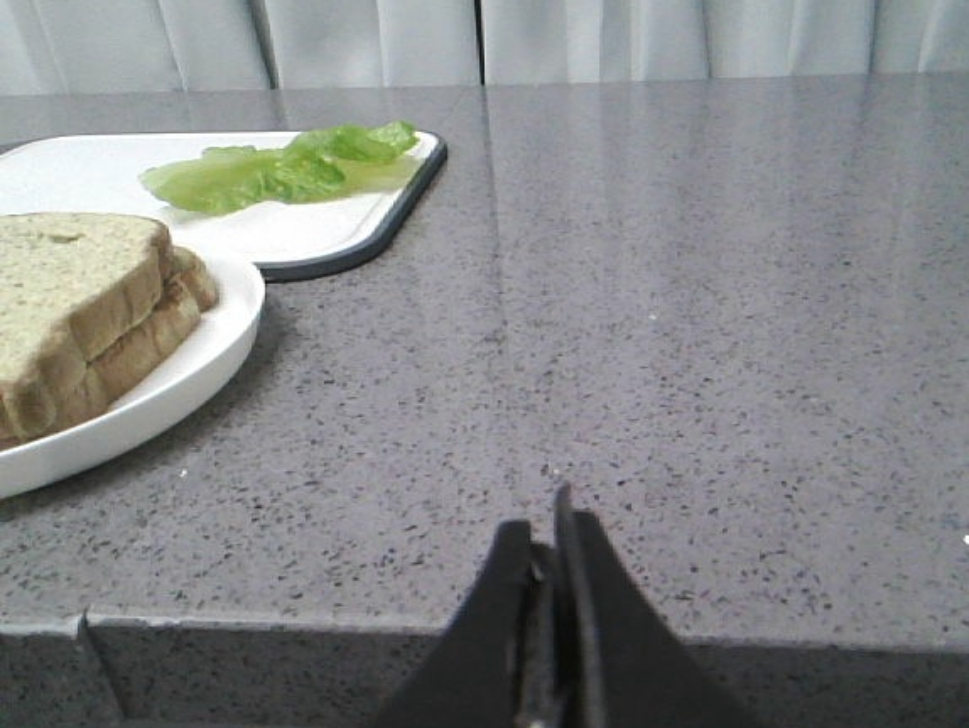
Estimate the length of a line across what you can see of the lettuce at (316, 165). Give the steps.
Actual size ≈ 13.6 cm
Edge pixels: (152, 193), (406, 150)
Apparent size = √((406 - 152)² + (193 - 150)²) = 258 px
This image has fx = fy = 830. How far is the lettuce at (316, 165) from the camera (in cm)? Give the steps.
Distance = focal length · actual size / apparent size = 830 · 13.6 / 258 = 43.8 cm
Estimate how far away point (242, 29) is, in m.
0.745
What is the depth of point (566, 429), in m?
0.269
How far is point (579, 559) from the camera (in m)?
0.098
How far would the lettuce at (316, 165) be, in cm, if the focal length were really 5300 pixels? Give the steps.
Distance = focal length · actual size / apparent size = 5300 · 13.6 / 258 = 279.4 cm
